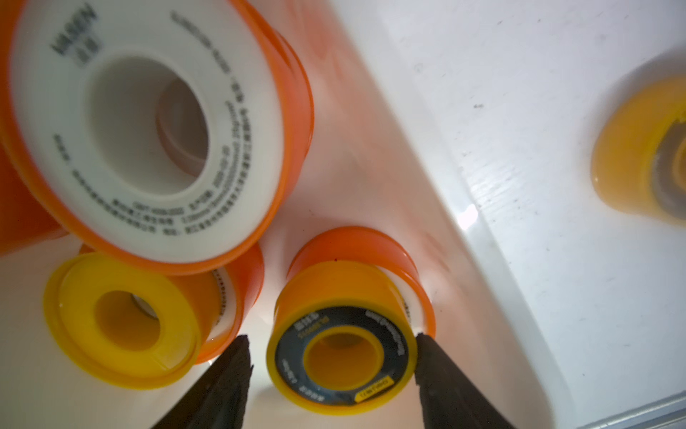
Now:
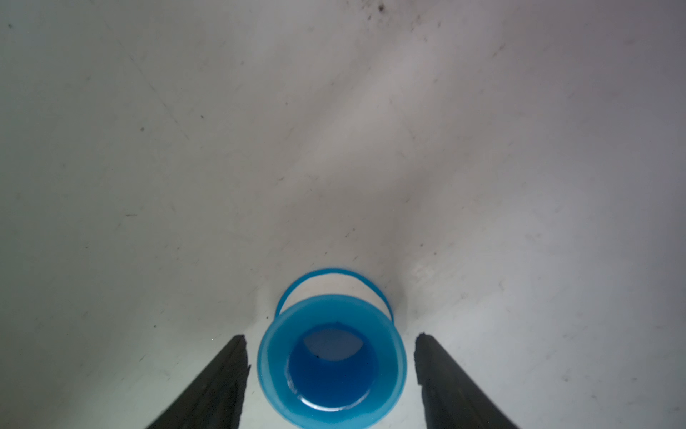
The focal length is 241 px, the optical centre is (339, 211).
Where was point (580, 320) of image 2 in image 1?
out of view
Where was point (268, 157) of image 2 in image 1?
out of view
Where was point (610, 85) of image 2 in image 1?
out of view
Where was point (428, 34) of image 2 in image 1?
out of view
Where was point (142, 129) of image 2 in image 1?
out of view
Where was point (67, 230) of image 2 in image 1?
out of view
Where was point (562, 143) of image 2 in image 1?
out of view
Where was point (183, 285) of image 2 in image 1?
out of view
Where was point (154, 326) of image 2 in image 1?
out of view
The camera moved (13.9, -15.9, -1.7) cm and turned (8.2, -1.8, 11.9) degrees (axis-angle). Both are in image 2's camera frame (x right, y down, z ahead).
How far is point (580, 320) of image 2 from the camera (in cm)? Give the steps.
Same point in image 1: out of view, so can't triangulate
Estimated depth: about 10.5 cm
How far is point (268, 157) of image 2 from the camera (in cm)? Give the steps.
Same point in image 1: out of view, so can't triangulate
Estimated depth: about 9.6 cm
